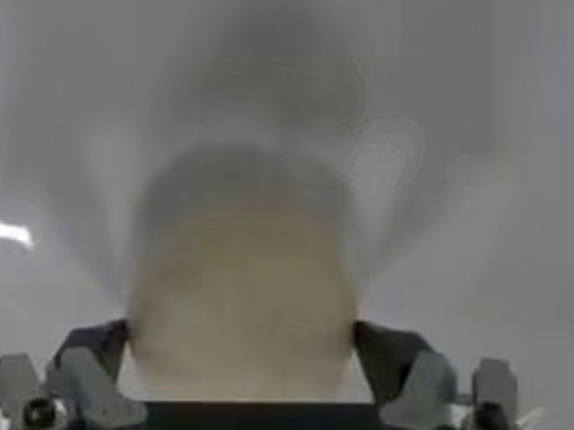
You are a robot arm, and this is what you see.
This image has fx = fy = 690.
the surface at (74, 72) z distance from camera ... 22.1 centimetres
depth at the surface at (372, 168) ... 25.3 centimetres
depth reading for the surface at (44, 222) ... 22.7 centimetres
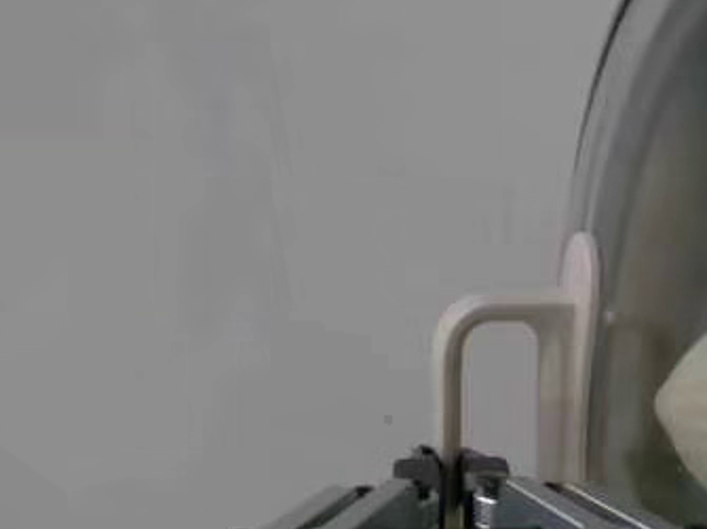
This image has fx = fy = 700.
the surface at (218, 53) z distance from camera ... 52.3 centimetres
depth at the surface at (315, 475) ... 52.7 centimetres
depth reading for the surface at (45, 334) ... 54.3 centimetres
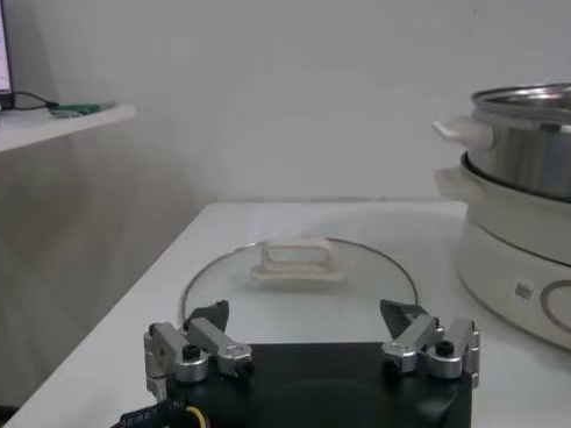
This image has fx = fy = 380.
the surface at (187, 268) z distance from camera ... 54.8 centimetres
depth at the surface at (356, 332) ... 40.2 centimetres
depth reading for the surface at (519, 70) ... 63.6 centimetres
